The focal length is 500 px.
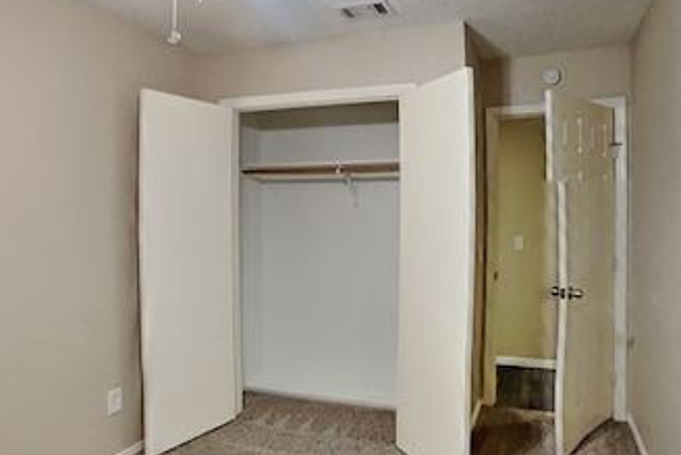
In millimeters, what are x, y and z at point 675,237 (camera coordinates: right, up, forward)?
(1377, -44, 1912)

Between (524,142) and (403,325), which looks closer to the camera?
(403,325)

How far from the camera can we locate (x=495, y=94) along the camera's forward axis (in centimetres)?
326

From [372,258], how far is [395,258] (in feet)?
0.57

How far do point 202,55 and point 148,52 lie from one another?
0.44 metres

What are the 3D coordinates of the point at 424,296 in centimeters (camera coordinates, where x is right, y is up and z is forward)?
(45, -35, 253)

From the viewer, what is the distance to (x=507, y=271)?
453cm

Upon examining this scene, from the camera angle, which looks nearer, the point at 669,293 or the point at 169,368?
the point at 669,293

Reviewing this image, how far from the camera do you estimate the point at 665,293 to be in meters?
2.09

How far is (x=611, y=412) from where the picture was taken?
299 cm

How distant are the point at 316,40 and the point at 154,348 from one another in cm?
196

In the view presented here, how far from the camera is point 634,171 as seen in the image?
9.24 ft

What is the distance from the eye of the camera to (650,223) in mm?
2387

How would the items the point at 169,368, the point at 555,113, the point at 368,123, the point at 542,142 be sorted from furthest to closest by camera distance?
1. the point at 542,142
2. the point at 368,123
3. the point at 169,368
4. the point at 555,113

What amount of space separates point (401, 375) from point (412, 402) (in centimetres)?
16

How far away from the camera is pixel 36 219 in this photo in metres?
2.40

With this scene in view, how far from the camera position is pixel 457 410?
7.44 ft

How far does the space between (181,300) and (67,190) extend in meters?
0.82

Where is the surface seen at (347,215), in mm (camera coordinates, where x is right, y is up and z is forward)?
(81, 85, 3639)

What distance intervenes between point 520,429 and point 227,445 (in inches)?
68.2

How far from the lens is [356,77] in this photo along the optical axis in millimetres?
2905

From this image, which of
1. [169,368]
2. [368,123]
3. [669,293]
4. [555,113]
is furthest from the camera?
[368,123]

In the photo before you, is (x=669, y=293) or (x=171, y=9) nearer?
(x=669, y=293)
